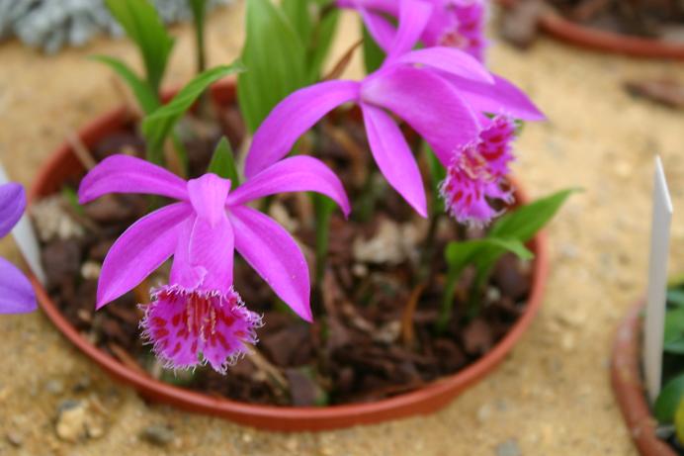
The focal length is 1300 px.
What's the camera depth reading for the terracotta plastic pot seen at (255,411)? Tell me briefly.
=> I'd say 41.3 cm.
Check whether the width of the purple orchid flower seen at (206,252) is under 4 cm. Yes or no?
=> no
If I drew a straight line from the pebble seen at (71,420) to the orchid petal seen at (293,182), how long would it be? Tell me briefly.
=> 12.2 cm or so.
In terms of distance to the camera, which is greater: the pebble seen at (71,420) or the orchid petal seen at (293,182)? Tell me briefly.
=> The pebble is further away.
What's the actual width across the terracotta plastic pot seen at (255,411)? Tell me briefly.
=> My estimate is 14.5 cm.
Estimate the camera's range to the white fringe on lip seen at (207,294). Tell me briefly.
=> About 34.8 cm.
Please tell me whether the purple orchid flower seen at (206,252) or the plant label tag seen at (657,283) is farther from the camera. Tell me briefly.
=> The plant label tag is farther.
